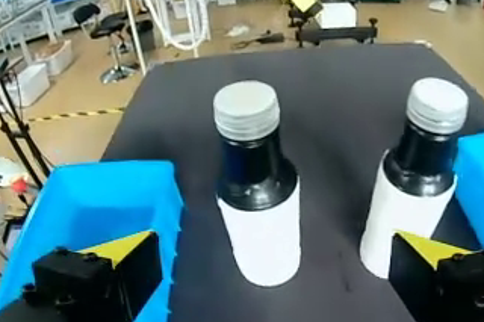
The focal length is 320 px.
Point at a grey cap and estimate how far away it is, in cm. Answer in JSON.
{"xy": [244, 105], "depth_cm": 18.3}
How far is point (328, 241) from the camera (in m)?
0.33
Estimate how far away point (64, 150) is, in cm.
158.0
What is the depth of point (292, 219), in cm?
23.9
